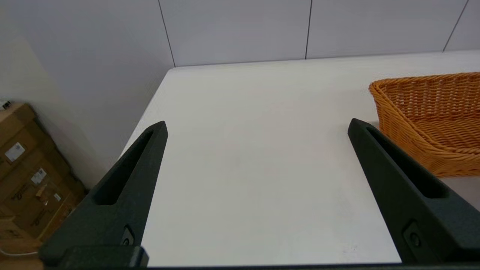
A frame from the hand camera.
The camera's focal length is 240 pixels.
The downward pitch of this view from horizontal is 40°.
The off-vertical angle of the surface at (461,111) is 19°.
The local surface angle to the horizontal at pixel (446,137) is 2°.
